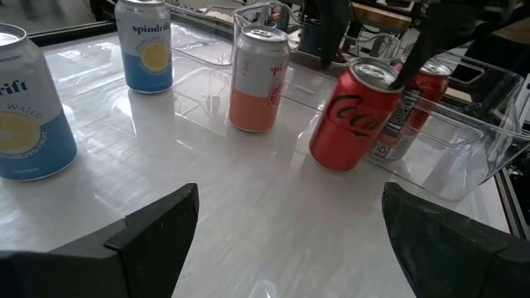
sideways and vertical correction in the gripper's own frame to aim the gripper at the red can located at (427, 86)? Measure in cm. It's 15.7 centimeters to the right and 2.4 centimeters up in the gripper's frame.
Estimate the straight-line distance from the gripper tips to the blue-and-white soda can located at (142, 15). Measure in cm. Distance is 33.2 centimeters.
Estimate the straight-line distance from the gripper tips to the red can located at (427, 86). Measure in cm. Distance is 24.7 centimeters.
